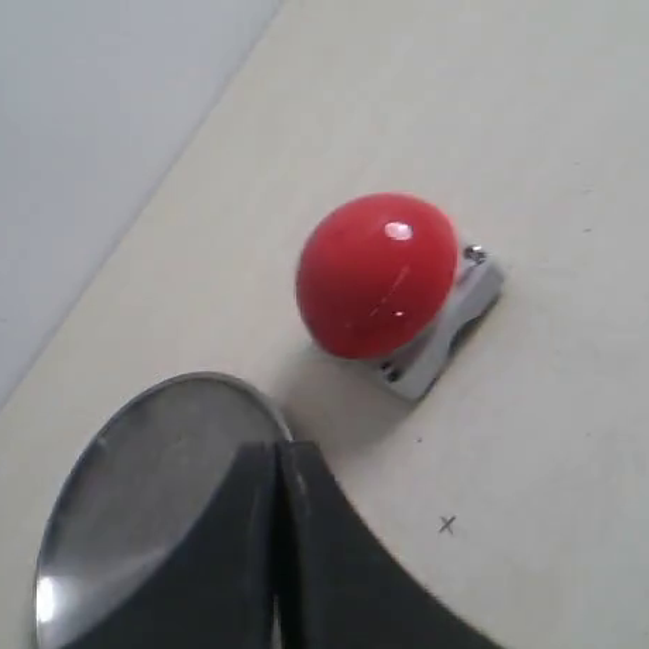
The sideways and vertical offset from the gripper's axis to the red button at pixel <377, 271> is 4.6 centimeters to the right and 2.5 centimeters down.
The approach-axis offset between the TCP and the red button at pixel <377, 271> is 20.5 centimeters.
